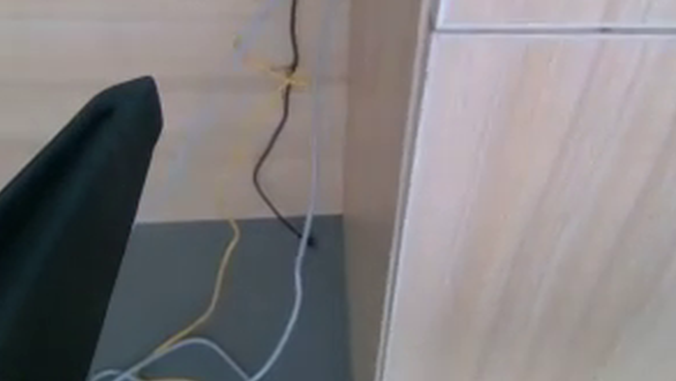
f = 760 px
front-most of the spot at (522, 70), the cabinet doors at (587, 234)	the spot at (522, 70)
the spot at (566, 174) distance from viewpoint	20 inches
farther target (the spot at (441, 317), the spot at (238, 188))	the spot at (238, 188)
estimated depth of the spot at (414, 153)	19 inches
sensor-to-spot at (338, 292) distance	46 inches
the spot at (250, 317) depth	45 inches
